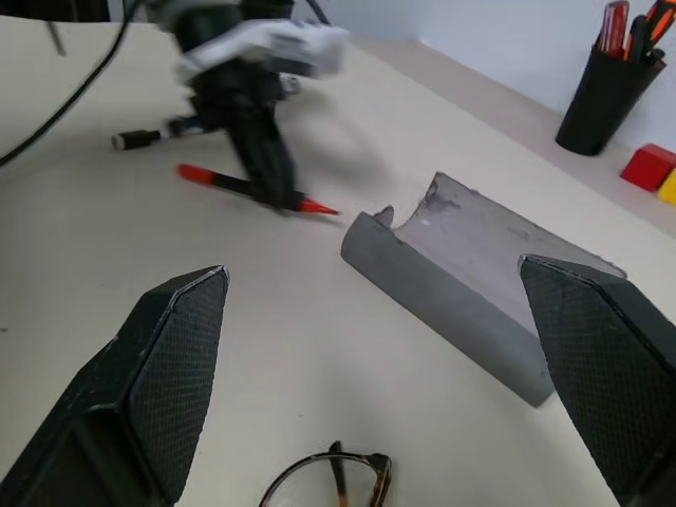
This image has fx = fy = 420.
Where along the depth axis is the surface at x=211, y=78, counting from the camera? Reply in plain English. The surface at x=211, y=78 lies at roughly 10.7 inches from the camera.
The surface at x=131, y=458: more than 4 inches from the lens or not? No
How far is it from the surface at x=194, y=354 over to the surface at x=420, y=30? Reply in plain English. As the crow flies, the surface at x=194, y=354 to the surface at x=420, y=30 is 36.4 inches.
